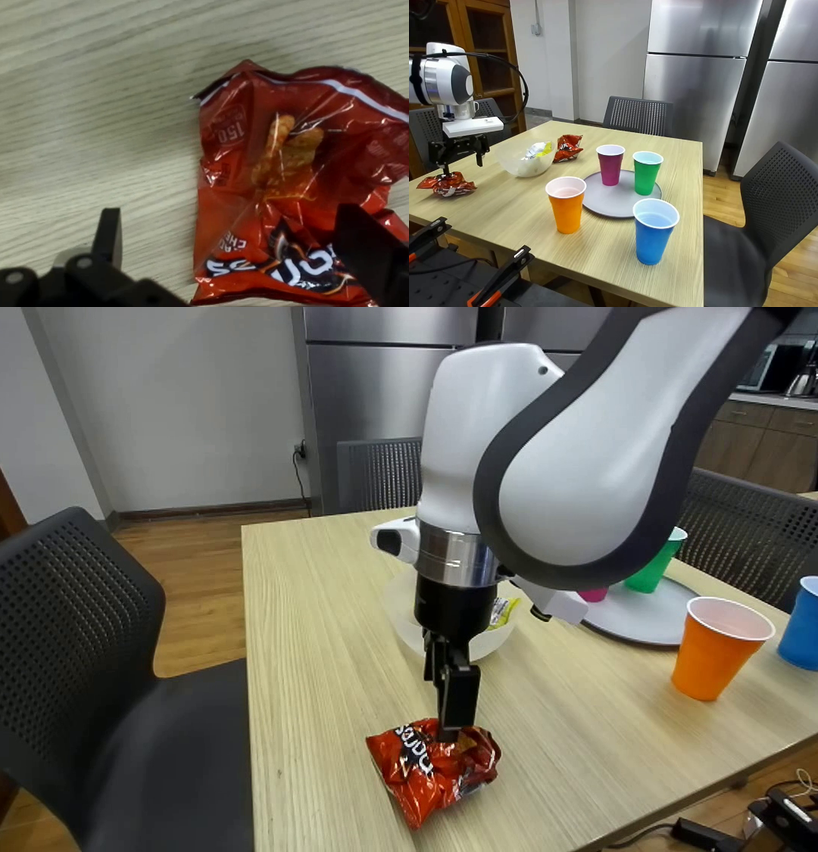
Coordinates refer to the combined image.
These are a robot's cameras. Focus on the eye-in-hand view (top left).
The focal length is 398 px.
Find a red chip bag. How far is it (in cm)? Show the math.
Position in the image: (286, 171)
Edges: (197, 181), (390, 188)
Size in the image = sqrt((390 - 197)^2 + (188 - 181)^2) = 193 px
Actual size: about 9.0 cm
Depth = focal length * actual size / size in the image = 398 * 9.0 / 193 = 18.6 cm
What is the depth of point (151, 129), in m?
0.208
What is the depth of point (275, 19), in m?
0.191
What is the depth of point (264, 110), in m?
0.177
